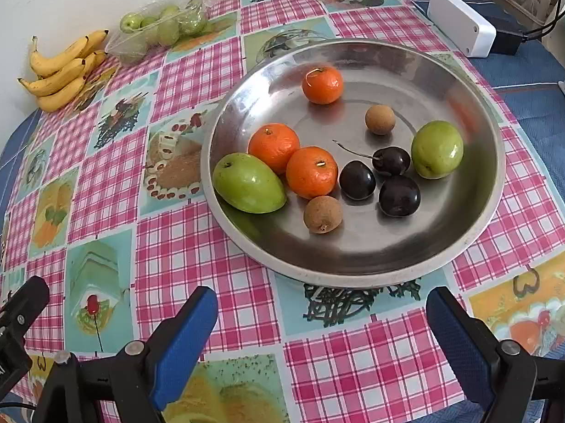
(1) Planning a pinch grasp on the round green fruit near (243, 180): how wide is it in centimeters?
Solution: around 3.6 centimeters
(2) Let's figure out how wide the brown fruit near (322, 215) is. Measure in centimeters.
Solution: around 2.5 centimeters
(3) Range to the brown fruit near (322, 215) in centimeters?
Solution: around 18.5 centimeters
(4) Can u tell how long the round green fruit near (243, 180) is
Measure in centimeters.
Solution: around 5.3 centimeters
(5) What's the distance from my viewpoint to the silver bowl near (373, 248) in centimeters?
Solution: around 19.1 centimeters
